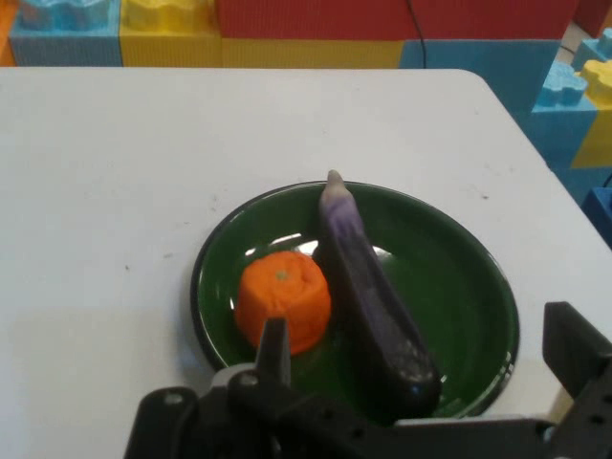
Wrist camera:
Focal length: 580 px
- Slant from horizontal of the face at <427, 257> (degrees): 39 deg
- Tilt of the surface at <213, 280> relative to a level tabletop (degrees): 53 deg
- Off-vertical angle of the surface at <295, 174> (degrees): 90 deg
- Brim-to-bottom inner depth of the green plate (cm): 2.8 cm
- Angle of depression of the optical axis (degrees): 45 deg
